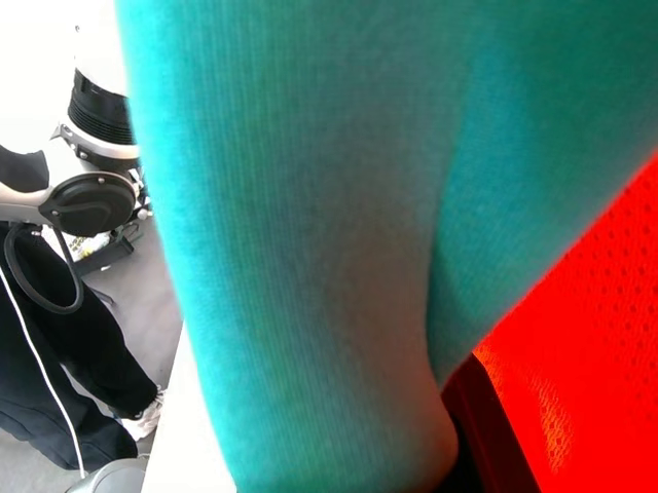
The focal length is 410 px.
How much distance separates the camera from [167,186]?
4.7cm

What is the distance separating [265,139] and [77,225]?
0.315 meters

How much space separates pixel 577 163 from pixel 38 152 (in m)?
0.322

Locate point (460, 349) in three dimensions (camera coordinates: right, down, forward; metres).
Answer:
(0.020, 0.016, 0.061)

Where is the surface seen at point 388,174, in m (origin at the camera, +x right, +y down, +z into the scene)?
(0.008, -0.008, 0.048)

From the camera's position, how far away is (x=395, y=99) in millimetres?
45

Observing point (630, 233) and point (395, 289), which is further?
point (630, 233)

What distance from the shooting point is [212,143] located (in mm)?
44

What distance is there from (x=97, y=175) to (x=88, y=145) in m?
0.022

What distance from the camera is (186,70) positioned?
4.2 cm

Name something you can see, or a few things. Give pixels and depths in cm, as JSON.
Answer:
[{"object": "teal strap", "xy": [309, 258], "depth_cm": 4.8}]

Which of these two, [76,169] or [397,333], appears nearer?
[397,333]

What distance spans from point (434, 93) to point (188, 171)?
2.9 cm

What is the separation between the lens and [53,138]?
276 millimetres

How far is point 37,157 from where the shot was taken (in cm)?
27.3

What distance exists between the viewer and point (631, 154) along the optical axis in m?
0.051

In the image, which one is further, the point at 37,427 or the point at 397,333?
the point at 37,427

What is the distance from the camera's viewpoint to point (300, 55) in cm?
4.1
